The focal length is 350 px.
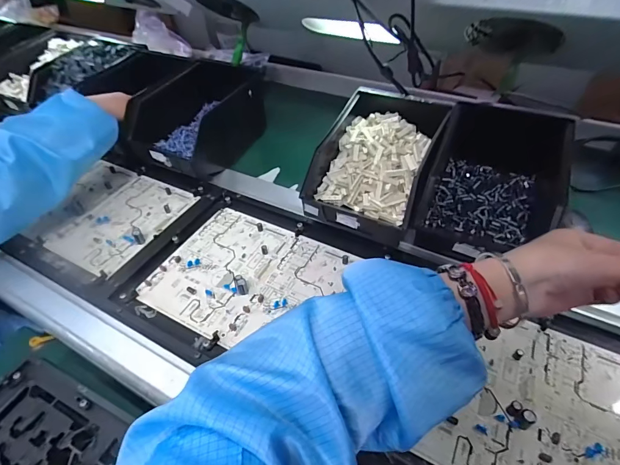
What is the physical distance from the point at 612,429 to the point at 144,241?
0.611m

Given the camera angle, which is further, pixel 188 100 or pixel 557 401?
pixel 188 100

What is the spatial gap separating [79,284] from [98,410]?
164mm

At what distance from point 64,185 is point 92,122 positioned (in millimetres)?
113

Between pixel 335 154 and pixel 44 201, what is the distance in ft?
1.431

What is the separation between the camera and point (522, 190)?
53.3 centimetres

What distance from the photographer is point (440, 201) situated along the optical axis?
1.775 ft

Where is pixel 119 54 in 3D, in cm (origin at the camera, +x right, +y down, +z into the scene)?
(-40.8, -38.2, 75.8)

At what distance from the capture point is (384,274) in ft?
0.820

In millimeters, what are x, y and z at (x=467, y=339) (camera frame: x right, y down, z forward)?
(102, 69, 229)

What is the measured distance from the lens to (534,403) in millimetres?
362

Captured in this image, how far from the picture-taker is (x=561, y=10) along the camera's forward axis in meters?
0.373

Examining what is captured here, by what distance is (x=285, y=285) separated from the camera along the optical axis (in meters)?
0.478

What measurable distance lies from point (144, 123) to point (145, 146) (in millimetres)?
41

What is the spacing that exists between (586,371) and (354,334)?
31.9cm

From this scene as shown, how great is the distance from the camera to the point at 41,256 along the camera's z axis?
530mm

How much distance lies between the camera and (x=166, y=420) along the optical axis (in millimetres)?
205

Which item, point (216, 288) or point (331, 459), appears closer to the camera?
point (331, 459)

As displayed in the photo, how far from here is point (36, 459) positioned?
16.19 inches

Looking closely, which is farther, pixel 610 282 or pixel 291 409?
pixel 610 282

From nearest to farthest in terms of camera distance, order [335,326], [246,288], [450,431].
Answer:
1. [335,326]
2. [450,431]
3. [246,288]

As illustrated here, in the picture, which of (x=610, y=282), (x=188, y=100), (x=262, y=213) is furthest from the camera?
(x=188, y=100)

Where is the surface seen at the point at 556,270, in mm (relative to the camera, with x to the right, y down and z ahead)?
(173, 27, 248)
